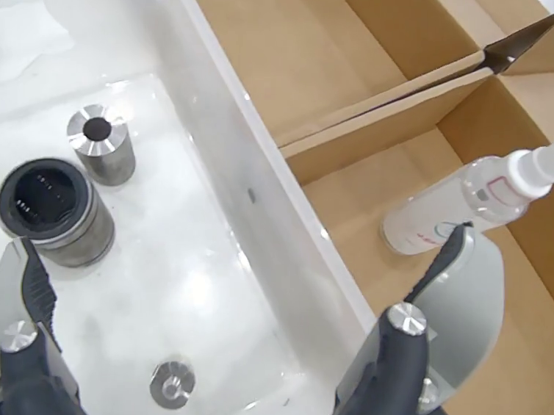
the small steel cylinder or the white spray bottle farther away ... the small steel cylinder
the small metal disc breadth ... 0.022 m
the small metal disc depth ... 0.182 m
